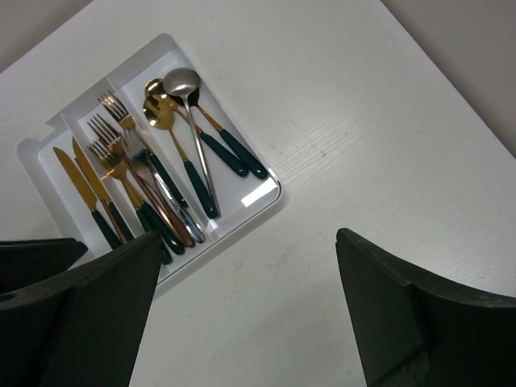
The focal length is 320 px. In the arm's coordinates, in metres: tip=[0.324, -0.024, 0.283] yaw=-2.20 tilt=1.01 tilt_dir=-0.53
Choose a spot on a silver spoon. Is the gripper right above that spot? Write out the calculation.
Silver spoon: at (181, 81)
Spot straight below the gripper: (287, 237)
Gap right in the picture ≈ -0.131 m
Gap up in the picture ≈ 0.203 m
Picture right, in the arm's axes = (cos(yaw), sin(yaw)) = (cos(-2.20), sin(-2.20)) = (-0.589, -0.808)
Picture up, in the arm's axes = (-sin(yaw), cos(yaw)) = (0.808, -0.589)
Move = gap right * picture right + gap up * picture up = -0.131 * (-0.589, -0.808) + 0.203 * (0.808, -0.589) = (0.241, -0.014) m
New position = tip + move = (0.324, -0.024) + (0.241, -0.014) = (0.565, -0.038) m
Distance to move = sqrt(0.241^2 + (-0.014)^2) = 0.241 m
Lined up (within 0.02 m)? 0.241 >= 0.02, so no
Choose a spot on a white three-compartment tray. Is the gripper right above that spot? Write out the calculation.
White three-compartment tray: at (244, 197)
Spot straight below the gripper: (287, 237)
Gap right in the picture ≈ -0.052 m
Gap up in the picture ≈ 0.050 m
Picture right, in the arm's axes = (cos(yaw), sin(yaw)) = (cos(-2.20), sin(-2.20)) = (-0.589, -0.808)
Picture up, in the arm's axes = (-sin(yaw), cos(yaw)) = (0.808, -0.589)
Move = gap right * picture right + gap up * picture up = -0.052 * (-0.589, -0.808) + 0.050 * (0.808, -0.589) = (0.071, 0.013) m
New position = tip + move = (0.324, -0.024) + (0.071, 0.013) = (0.395, -0.011) m
Distance to move = sqrt(0.071^2 + 0.013^2) = 0.072 m
Lined up (within 0.02 m)? 0.072 >= 0.02, so no
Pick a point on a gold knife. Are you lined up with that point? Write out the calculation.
Gold knife: at (79, 181)
Spot straight below the gripper: (287, 237)
Gap right in the picture ≈ -0.283 m
Gap up in the picture ≈ 0.077 m
Picture right, in the arm's axes = (cos(yaw), sin(yaw)) = (cos(-2.20), sin(-2.20)) = (-0.589, -0.808)
Picture up, in the arm's axes = (-sin(yaw), cos(yaw)) = (0.808, -0.589)
Move = gap right * picture right + gap up * picture up = -0.283 * (-0.589, -0.808) + 0.077 * (0.808, -0.589) = (0.229, 0.183) m
New position = tip + move = (0.324, -0.024) + (0.229, 0.183) = (0.553, 0.159) m
Distance to move = sqrt(0.229^2 + 0.183^2) = 0.293 m
Lined up (within 0.02 m)? 0.293 >= 0.02, so no
